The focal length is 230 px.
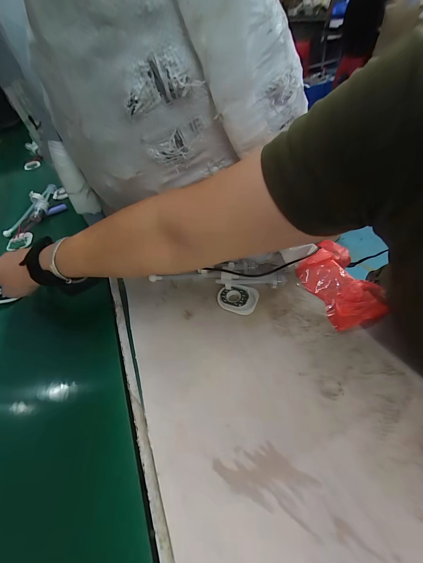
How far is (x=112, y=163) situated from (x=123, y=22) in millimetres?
107

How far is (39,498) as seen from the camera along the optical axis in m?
0.506

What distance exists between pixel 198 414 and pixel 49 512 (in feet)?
1.738

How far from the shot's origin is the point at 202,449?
23.4 cm

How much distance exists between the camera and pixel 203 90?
0.190m

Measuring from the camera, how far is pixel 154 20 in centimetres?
15.9

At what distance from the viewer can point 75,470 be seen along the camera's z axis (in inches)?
21.95

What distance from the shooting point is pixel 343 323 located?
0.980 ft

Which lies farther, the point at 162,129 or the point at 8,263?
the point at 8,263

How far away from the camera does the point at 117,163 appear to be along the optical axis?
236 mm

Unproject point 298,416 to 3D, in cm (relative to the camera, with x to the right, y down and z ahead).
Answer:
(9.2, 14.4, 24.9)

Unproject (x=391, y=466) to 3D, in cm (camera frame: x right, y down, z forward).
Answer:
(16.5, 17.0, 21.5)

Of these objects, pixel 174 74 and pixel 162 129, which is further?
pixel 162 129

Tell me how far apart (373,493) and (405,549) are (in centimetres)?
3.5

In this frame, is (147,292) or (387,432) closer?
(387,432)

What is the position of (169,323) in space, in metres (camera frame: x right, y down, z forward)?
(-0.061, 0.061, 0.339)

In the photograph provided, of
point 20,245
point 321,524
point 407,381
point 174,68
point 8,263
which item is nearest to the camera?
point 174,68

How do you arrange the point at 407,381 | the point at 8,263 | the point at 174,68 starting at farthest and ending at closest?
the point at 8,263 → the point at 407,381 → the point at 174,68

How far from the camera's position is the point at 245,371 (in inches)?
11.18

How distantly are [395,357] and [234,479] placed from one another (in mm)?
221

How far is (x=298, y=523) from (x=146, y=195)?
0.346m

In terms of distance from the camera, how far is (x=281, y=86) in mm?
222
